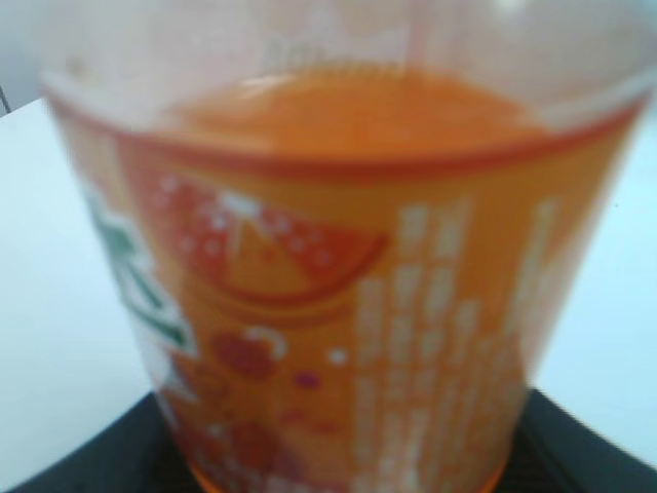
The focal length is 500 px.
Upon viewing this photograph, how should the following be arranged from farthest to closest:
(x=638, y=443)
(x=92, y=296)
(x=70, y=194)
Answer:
(x=70, y=194) → (x=92, y=296) → (x=638, y=443)

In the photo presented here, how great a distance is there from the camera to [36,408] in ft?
0.61

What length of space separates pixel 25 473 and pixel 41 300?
0.271ft

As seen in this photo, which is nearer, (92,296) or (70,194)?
(92,296)

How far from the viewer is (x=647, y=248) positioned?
0.795ft

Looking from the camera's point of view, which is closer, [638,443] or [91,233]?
[638,443]

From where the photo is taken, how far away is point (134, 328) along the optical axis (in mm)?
214

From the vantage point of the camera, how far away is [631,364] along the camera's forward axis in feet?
0.64

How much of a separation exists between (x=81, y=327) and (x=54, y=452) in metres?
0.06

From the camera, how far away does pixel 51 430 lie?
0.18 metres

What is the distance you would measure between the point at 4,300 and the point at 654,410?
0.27m

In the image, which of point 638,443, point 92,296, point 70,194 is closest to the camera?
point 638,443

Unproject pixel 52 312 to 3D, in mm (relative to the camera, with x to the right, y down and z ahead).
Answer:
(-121, 36, 223)

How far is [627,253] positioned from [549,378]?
0.09 meters

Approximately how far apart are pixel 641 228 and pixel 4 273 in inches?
12.20

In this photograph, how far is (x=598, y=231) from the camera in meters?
0.25

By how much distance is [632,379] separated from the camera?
18.9cm

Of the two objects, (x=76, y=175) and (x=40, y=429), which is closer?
(x=40, y=429)

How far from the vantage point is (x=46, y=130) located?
34.9cm

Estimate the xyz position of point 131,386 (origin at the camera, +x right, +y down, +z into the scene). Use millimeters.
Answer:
(-75, 60, 193)

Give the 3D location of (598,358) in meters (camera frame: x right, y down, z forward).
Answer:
(0.104, 0.050, 0.196)

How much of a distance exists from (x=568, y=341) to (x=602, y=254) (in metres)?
0.06

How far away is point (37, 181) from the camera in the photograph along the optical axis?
30.2 centimetres
